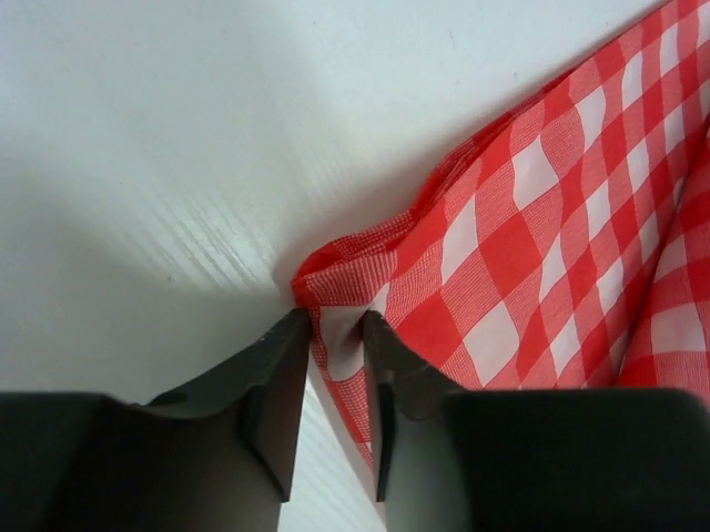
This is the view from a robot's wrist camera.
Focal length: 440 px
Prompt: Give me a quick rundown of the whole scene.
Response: A red and white checked cloth lies on a plain white surface, running off the right side of the view. Two black gripper fingers reach in from the bottom, with their tips at a folded corner of the cloth. The rest of the white surface in view looks clear.

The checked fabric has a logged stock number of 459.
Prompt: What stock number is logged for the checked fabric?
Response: Stock number 459

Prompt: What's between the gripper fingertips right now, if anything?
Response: The gripper fingertips are at a folded corner of a red and white checked cloth.

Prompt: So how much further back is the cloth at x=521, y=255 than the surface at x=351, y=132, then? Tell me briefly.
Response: Approximately 44 millimetres.

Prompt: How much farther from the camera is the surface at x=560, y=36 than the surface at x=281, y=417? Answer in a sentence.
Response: I'd say 127 millimetres.

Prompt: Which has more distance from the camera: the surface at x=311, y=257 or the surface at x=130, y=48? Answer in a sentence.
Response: That's the surface at x=311, y=257.

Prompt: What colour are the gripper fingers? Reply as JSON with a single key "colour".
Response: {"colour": "black"}

